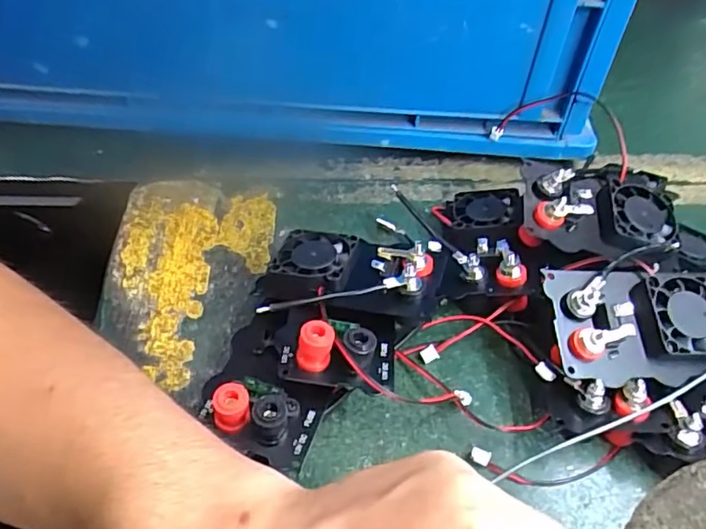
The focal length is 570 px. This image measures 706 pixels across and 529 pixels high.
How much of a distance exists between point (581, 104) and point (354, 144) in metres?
0.15

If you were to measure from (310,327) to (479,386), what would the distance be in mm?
100

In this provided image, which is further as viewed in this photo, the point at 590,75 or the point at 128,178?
the point at 128,178

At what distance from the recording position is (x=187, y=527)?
0.17 metres

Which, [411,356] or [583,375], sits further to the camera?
[411,356]

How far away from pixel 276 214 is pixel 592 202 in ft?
0.62

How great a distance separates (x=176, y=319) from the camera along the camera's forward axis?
0.32m

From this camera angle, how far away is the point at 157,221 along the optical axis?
358mm

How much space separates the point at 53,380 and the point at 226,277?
12.7 cm

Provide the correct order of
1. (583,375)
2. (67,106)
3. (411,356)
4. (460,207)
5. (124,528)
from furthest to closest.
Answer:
(67,106)
(460,207)
(411,356)
(583,375)
(124,528)

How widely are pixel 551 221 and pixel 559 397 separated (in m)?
0.09

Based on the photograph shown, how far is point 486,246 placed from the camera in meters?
0.32

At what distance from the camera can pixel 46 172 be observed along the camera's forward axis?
38.8cm

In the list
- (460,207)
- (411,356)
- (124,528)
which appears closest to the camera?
(124,528)

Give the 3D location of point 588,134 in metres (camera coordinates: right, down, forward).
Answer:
(0.162, -0.090, 0.393)

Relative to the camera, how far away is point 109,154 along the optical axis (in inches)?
15.97

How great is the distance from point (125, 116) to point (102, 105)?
16 mm

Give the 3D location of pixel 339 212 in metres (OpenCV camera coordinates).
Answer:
(-0.009, -0.034, 0.372)

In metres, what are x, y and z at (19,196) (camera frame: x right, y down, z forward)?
(-0.238, -0.049, 0.408)

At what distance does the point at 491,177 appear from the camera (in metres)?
0.41

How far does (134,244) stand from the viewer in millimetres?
348

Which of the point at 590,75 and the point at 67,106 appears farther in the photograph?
the point at 67,106

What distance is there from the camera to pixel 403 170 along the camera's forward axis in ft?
1.32
